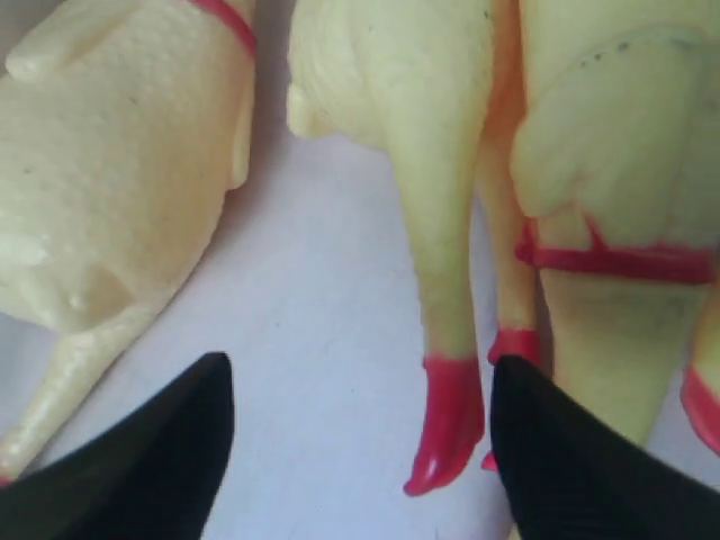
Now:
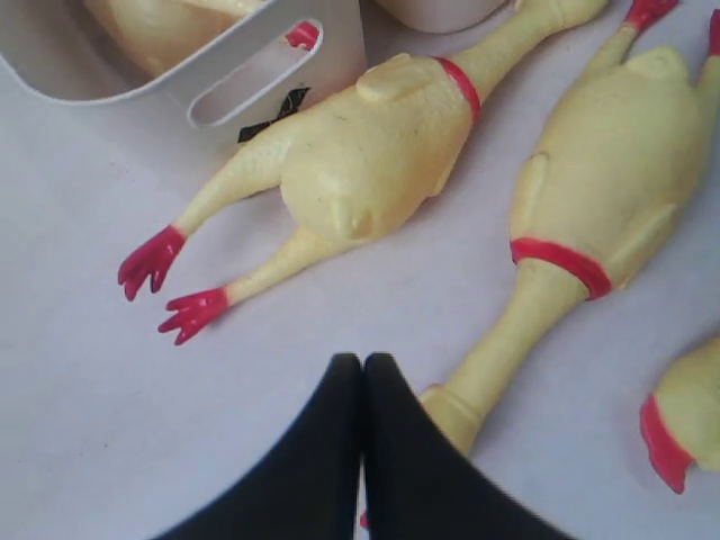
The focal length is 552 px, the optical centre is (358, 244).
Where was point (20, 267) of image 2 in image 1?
out of view
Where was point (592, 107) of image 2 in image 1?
out of view
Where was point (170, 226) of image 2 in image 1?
out of view
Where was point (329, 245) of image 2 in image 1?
[115, 329]
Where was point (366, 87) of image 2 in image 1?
[19, 60]
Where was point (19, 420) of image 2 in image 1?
out of view
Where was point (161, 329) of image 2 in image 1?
out of view
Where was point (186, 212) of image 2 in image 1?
out of view
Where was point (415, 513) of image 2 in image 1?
on the gripper
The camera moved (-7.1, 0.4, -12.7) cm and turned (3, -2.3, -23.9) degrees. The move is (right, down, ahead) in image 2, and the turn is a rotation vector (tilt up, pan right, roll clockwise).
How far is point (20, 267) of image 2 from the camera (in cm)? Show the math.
Match in image 1: out of view, so can't triangulate
Estimated depth ~ 39.0 cm
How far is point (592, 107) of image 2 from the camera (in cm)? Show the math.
Match in image 1: out of view, so can't triangulate
Estimated depth ~ 28.7 cm
